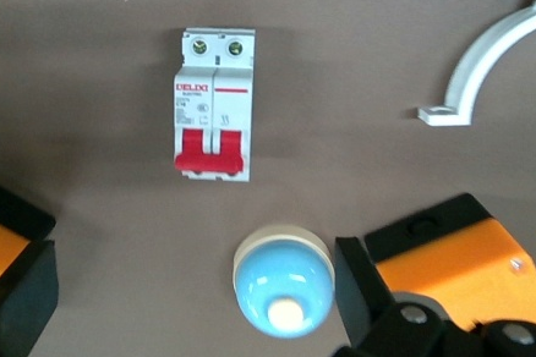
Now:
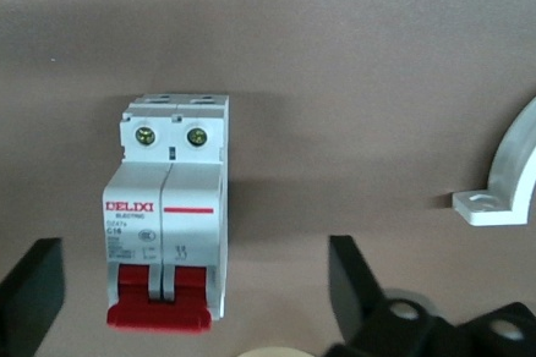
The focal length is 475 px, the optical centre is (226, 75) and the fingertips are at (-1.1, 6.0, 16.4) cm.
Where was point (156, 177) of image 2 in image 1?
[208, 72]
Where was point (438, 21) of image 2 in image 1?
out of view
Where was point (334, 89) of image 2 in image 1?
[332, 26]
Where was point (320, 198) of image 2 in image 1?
[320, 108]
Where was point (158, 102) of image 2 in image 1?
[205, 29]
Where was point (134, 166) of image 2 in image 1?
[191, 68]
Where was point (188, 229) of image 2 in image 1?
[230, 104]
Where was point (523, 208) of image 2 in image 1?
[467, 112]
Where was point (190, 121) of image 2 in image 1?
[231, 37]
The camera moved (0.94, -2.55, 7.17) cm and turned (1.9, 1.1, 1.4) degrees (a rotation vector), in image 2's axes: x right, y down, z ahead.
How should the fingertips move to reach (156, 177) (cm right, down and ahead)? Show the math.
Same point in image 1: (208, 72)
Lens distortion: small
Without the rotation = (208, 72) rotated by (-1.9, -1.1, -1.4) degrees = (199, 88)
Shift in y = 88 − 177 = -89 px
Pixels from centre = 88 − 75 = 13 px
Depth = (focal length × move down − pixels from centre × move ahead) ÷ shift = (475 × (-2.55) − 13 × 7.17) ÷ (-89) = (-1211.25 − 93.21) ÷ (-89) = -1304.46 ÷ (-89) = 14.7 cm
Right of the camera = (x − centre x) × depth ÷ focal length = (156 − 226) × 14.7 ÷ 475 = -2.2 cm
Down from the camera = (y − centre y) × depth ÷ focal length = (177 − 75) × 14.7 ÷ 475 = 3.2 cm
From the fingertips = (right, down, depth) − fingertips = (-2.2, 3.2, 14.7) − (-1.1, 6.0, 16.4) = (-1.1, -2.8, -1.7) cm
Between the fingers? no
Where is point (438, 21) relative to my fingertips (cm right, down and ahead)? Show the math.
Same point in image 1: out of view, so can't triangulate
Depth by eye ≈ 18.7 cm
Right of the camera = (x − centre x) × depth ÷ focal length = (438 − 226) × 18.7 ÷ 475 = 8.3 cm
Down from the camera = (y − centre y) × depth ÷ focal length = (21 − 75) × 18.7 ÷ 475 = -2.1 cm
From the fingertips = (right, down, depth) − fingertips = (8.3, -2.1, 18.7) − (-1.1, 6.0, 16.4) = (9.4, -8.1, 2.3) cm
Between the fingers? no
